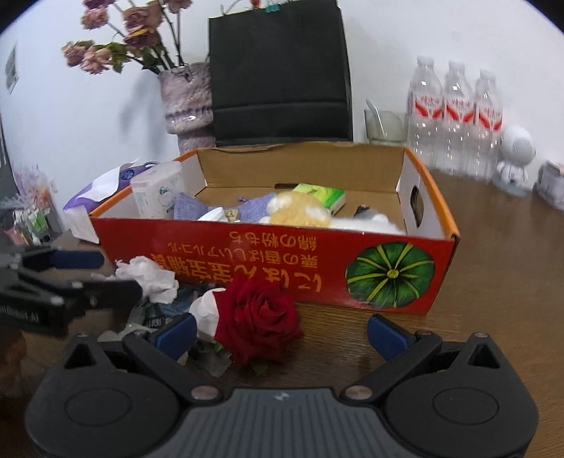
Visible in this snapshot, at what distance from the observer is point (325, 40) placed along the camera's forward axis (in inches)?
11.80

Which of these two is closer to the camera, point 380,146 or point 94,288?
point 94,288

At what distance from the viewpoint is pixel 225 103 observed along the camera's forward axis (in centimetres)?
41.9

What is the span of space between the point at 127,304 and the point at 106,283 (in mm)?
20

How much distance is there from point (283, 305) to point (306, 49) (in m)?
0.40

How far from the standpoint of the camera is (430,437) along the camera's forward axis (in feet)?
0.12

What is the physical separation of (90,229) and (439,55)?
25.90 inches

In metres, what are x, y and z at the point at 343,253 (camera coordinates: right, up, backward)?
(0.037, 0.001, -0.156)

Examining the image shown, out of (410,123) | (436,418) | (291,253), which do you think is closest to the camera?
(436,418)

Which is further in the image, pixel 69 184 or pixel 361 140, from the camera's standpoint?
pixel 69 184

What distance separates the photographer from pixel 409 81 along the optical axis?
14.69 inches

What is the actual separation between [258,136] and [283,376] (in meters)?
0.41

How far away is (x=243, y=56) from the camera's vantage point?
1.181 feet

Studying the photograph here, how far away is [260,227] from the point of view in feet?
0.53

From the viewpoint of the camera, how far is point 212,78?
394 millimetres

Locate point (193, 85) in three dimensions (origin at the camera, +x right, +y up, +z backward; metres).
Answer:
(-0.178, 0.337, -0.423)

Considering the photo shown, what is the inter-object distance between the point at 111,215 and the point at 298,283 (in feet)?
0.73

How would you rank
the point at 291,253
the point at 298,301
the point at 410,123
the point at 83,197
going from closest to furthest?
the point at 291,253
the point at 298,301
the point at 83,197
the point at 410,123

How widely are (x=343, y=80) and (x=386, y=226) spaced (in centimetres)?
28.3

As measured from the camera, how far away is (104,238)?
0.23 metres

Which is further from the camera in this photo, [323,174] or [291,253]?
[323,174]

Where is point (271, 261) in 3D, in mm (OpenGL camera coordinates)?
(-8, -5, -177)

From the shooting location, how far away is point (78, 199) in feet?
0.95
